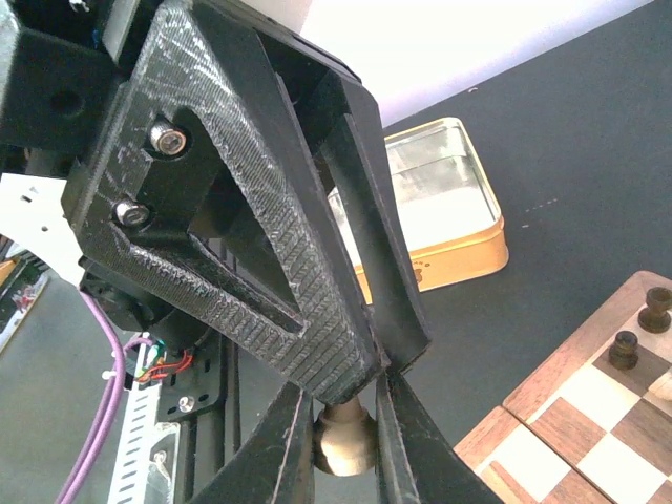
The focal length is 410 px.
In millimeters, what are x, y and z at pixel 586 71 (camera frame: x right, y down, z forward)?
(317, -226, 506)

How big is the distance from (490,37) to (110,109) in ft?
2.197

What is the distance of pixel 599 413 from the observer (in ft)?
0.797

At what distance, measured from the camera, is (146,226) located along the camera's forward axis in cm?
9.6

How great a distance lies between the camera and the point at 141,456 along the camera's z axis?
14.97 inches

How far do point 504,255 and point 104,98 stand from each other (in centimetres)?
33.5

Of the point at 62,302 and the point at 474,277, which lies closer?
the point at 474,277

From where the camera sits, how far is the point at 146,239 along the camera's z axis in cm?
9.6

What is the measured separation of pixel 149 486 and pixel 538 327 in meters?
0.354

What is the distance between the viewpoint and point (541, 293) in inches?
13.18

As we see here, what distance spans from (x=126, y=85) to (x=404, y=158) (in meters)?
0.434

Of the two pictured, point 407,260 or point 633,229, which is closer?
point 407,260

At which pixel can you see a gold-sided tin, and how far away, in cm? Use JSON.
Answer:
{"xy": [441, 221], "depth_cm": 44.1}

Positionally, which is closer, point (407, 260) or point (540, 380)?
point (407, 260)

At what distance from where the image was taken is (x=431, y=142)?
473 mm

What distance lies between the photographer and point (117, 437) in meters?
0.410

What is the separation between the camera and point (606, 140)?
0.417 metres

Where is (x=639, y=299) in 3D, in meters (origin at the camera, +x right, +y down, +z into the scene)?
(0.210, 0.032, 0.277)
